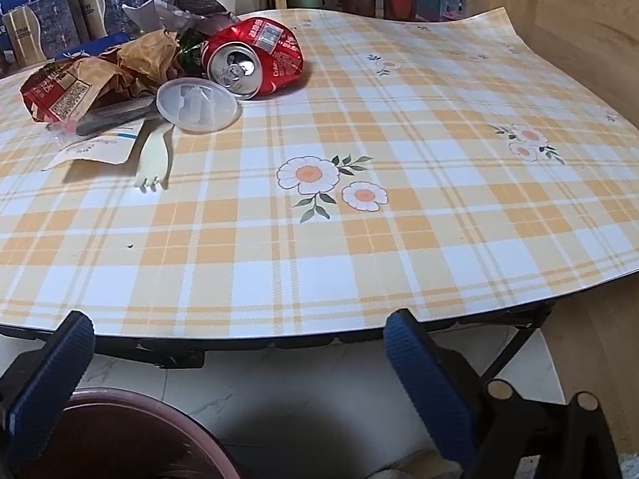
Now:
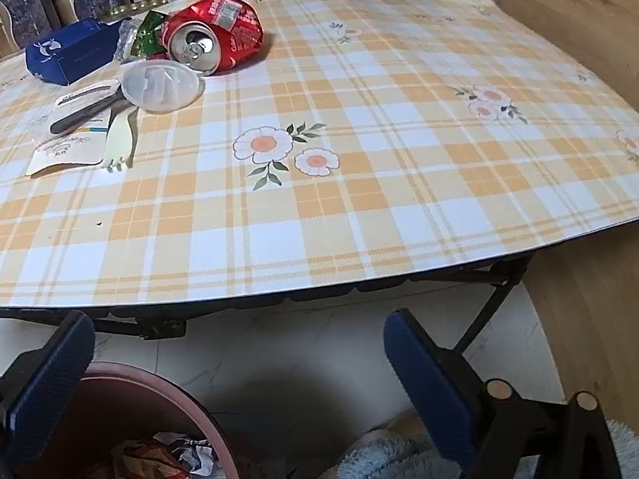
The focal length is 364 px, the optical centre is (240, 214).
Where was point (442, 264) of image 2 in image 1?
[493, 307]
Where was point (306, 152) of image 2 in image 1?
[354, 186]
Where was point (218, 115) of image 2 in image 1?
[259, 141]
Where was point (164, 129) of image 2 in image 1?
[201, 151]
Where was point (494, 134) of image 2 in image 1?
[534, 174]
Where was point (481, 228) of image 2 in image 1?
[527, 270]
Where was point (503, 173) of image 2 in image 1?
[545, 214]
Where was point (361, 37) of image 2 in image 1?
[399, 71]
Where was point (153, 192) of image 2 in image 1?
[191, 217]
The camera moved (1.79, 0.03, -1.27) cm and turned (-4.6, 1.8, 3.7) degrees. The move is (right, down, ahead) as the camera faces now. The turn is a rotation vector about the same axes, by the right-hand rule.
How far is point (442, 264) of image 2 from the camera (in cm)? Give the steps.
Same point in image 1: (493, 307)
Lens distortion: too large to triangulate
Estimated depth ≈ 15.3 cm
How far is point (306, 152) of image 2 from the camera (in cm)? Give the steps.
Same point in image 1: (354, 186)
Lens distortion: small
With the camera's turn undone = (354, 186) rotated by (4.6, -1.8, -3.7) degrees = (340, 150)
Shift in x = 340 - 306 = 34 px
Pixels from centre = 340 - 240 = 100 px
Depth = (focal length · move right - pixels from centre · move ahead) / shift = (364 · 1.79 - 100 · (-1.27)) / 34 = (651.56 - (-127)) / 34 = 778.56 / 34 = 22.9 cm
